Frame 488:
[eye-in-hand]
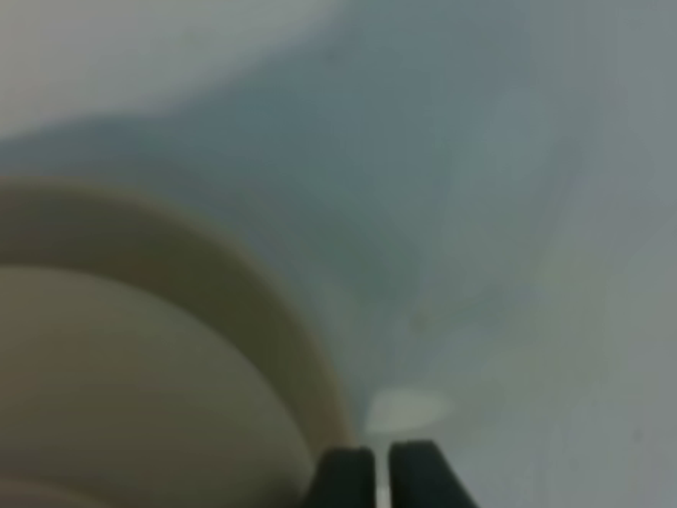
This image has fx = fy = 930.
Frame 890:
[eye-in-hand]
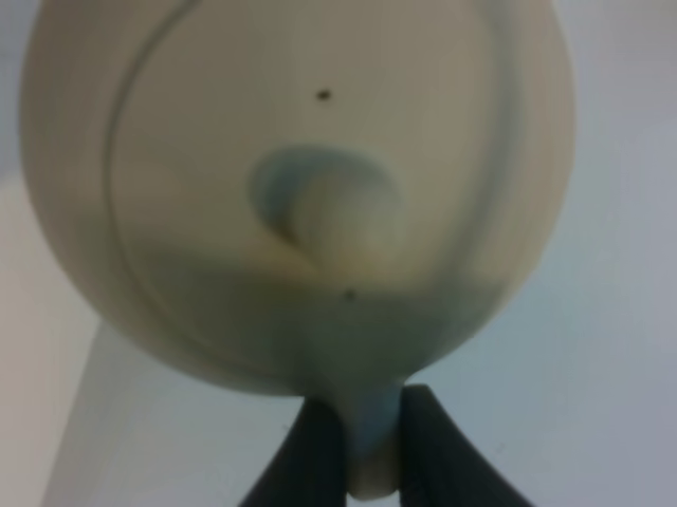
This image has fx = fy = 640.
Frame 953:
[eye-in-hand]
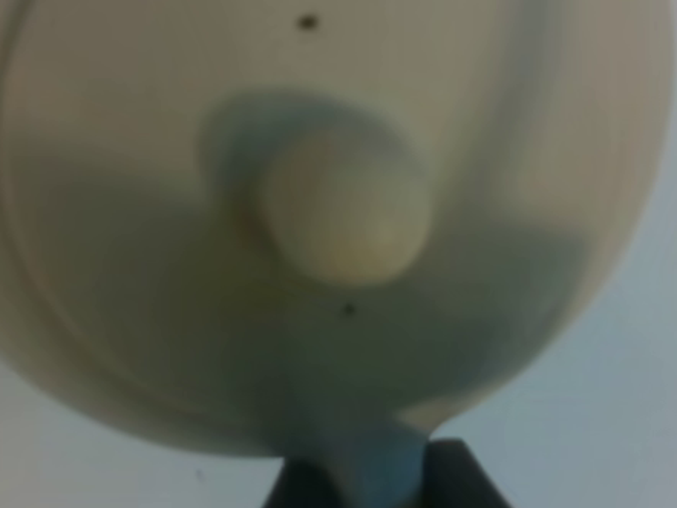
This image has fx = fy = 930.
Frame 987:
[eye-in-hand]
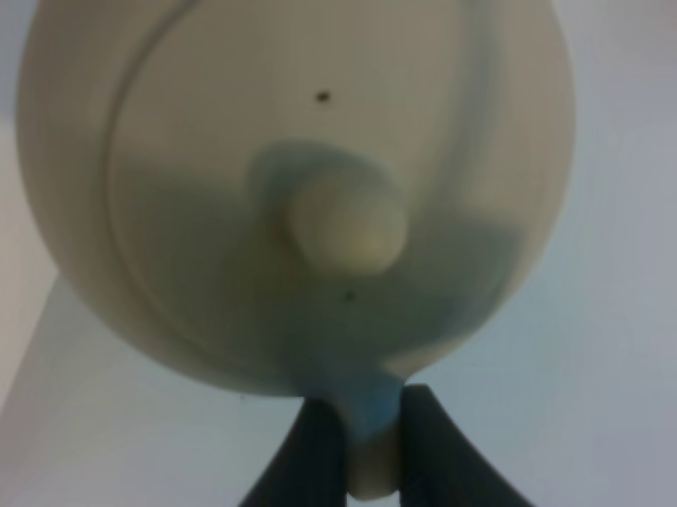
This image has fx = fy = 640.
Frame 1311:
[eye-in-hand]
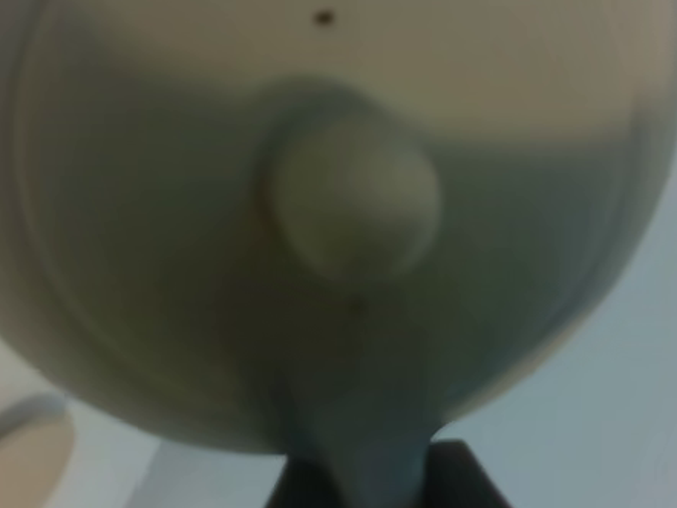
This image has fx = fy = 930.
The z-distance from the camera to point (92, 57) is 0.154m.
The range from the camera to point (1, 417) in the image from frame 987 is 0.342m.
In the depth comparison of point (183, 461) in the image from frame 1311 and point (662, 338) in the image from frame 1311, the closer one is point (662, 338) in the image from frame 1311.
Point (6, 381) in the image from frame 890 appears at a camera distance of 0.281m.
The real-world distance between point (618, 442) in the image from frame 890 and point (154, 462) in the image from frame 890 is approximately 0.242m.
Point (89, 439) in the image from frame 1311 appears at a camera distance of 0.475m.
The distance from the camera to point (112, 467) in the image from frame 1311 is 0.548m.
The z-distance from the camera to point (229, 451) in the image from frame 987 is 0.335m.
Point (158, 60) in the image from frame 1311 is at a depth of 0.154m.
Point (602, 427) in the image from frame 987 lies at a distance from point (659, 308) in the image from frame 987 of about 0.072m.
